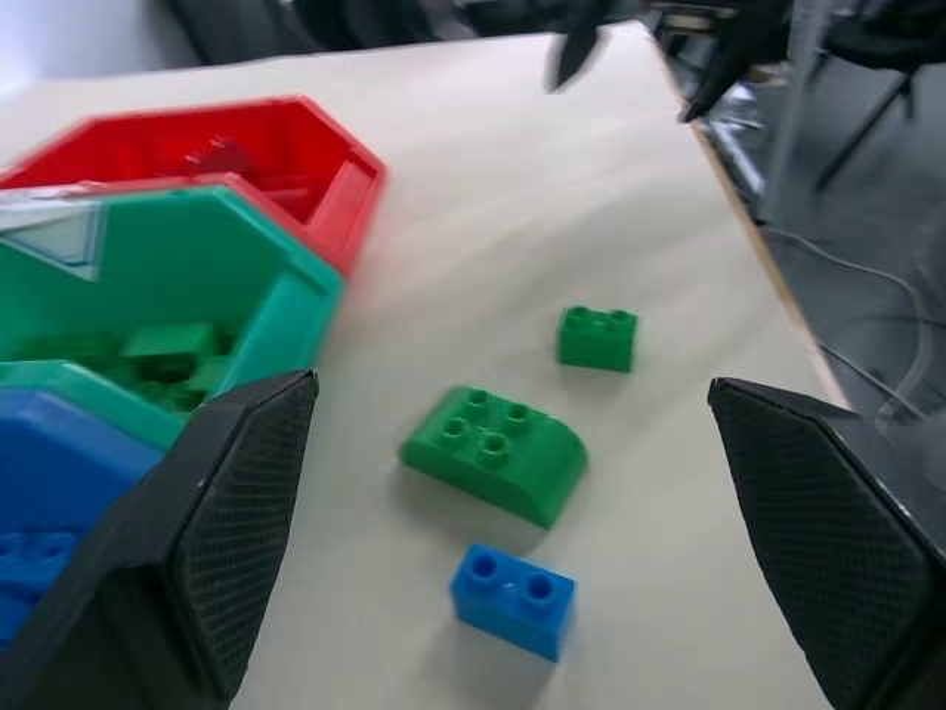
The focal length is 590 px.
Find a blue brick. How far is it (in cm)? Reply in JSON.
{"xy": [513, 596], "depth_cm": 15.5}
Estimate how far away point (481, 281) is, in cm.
30.6
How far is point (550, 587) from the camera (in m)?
0.155
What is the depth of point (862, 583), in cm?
6.3
